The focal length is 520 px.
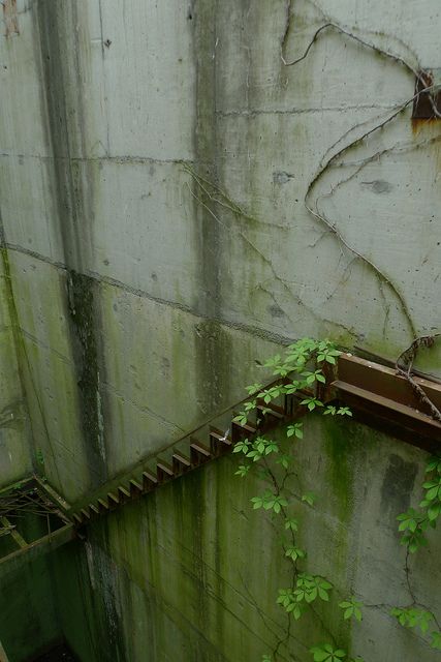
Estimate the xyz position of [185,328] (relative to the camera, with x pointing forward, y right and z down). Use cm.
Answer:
(412, -28, -2)

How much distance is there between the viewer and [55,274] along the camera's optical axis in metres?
5.67

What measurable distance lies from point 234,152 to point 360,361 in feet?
5.00

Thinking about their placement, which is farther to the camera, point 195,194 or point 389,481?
point 195,194

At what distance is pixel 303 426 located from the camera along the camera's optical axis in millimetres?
3451

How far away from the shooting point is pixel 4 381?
7.14 meters

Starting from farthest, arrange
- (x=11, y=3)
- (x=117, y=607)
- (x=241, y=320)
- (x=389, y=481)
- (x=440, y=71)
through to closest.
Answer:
(x=117, y=607), (x=11, y=3), (x=241, y=320), (x=389, y=481), (x=440, y=71)

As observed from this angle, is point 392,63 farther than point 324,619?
No

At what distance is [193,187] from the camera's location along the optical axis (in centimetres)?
365

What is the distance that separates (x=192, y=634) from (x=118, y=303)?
340 centimetres

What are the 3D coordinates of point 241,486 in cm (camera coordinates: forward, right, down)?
(409, 16, 122)

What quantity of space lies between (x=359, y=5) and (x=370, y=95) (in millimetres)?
416

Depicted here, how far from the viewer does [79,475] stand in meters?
6.62

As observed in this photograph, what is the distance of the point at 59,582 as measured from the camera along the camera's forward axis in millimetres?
7996

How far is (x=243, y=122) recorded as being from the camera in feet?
10.5

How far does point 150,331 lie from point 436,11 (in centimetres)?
306

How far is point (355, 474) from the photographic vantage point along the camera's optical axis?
3.24 m

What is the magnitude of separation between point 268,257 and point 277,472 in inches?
61.4

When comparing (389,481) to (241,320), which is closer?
(389,481)

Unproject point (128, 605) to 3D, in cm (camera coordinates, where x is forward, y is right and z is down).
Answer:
(629, -111, 332)

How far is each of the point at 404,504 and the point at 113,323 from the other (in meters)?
3.04

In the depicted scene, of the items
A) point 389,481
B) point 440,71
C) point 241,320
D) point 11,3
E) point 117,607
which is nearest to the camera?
point 440,71

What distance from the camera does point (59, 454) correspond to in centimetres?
698
